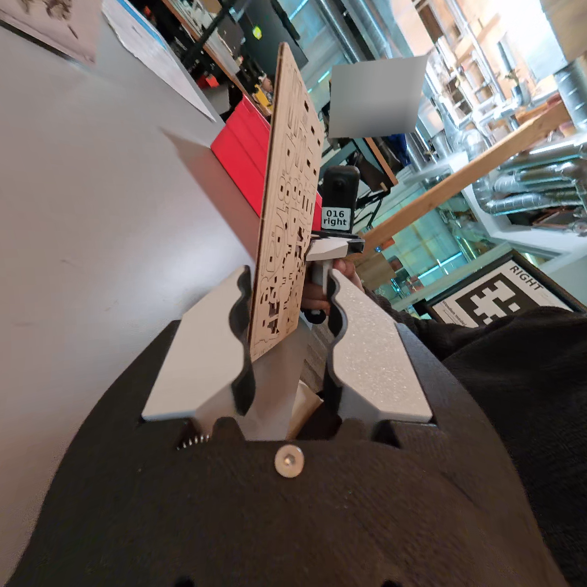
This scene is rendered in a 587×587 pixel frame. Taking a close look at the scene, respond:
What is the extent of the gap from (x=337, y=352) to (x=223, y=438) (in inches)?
1.62

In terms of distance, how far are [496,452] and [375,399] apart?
0.089 ft

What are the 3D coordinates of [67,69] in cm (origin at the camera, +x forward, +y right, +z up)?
(22.9, -21.0, 20.8)

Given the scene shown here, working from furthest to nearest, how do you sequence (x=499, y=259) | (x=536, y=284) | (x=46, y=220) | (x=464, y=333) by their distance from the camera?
(x=499, y=259)
(x=536, y=284)
(x=464, y=333)
(x=46, y=220)

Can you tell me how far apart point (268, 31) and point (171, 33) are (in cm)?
382.6

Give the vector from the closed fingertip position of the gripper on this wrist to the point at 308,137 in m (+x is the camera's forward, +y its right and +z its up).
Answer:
(0.023, 0.011, 0.097)

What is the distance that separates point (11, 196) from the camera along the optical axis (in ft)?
0.421

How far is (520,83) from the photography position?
2.129 metres

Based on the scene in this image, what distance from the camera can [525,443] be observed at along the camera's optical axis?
0.216m

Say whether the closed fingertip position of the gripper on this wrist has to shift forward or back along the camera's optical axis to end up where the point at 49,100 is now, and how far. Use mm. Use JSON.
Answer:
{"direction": "forward", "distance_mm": 35}

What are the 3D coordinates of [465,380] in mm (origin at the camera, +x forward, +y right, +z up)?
(291, 203, -102)

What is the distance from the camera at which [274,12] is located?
173.71 inches

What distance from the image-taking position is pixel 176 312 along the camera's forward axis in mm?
176

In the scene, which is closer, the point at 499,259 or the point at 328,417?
the point at 328,417

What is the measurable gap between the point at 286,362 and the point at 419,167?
5.753 meters

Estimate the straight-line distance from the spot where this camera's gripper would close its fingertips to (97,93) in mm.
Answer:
286

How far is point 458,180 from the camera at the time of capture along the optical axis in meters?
2.524

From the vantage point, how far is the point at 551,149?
209.1cm

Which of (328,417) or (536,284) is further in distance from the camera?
(536,284)

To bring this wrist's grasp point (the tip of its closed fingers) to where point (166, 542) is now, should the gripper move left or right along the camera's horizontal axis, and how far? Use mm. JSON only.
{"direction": "left", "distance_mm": 21}

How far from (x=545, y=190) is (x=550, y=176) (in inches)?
23.21

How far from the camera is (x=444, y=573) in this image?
0.123 feet

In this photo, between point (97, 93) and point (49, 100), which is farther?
point (97, 93)

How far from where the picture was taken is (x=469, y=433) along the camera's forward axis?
0.059 meters

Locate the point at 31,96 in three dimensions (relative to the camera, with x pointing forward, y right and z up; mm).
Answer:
(176, -188, 141)

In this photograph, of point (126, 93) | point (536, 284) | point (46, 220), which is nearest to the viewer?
point (46, 220)

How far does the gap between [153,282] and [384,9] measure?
5512 millimetres
